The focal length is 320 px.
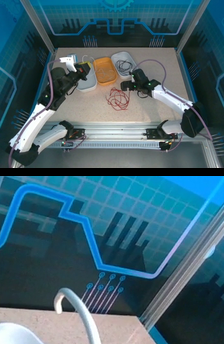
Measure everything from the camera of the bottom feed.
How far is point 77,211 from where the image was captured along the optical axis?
681 mm

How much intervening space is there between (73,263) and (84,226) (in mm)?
98

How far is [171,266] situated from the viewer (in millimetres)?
945

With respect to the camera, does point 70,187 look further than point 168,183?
No

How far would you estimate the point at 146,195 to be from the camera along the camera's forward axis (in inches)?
29.30

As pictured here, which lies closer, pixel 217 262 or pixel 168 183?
pixel 168 183

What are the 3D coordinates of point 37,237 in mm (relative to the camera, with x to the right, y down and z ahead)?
(-155, -47, 667)

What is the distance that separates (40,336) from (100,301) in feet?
0.763

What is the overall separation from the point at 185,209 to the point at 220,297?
10.20 inches

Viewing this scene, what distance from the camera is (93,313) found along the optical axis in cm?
90.6

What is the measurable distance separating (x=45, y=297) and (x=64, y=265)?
99mm

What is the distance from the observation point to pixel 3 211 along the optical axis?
0.598 m

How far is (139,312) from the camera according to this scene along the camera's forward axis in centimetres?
101.1

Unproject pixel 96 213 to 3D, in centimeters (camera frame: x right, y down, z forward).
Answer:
(-3.4, -10.0, 70.8)

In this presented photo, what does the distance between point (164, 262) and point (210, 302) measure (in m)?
0.171

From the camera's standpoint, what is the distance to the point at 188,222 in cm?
86.3

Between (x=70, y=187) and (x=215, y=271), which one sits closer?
(x=70, y=187)

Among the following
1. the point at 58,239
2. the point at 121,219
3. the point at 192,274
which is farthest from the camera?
the point at 192,274

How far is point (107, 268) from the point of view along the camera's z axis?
0.826 metres

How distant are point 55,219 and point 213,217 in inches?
18.04

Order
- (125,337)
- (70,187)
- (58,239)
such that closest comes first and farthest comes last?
(70,187) → (58,239) → (125,337)

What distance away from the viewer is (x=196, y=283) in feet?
3.091

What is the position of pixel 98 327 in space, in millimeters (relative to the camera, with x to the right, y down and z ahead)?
(-38, 181, 844)
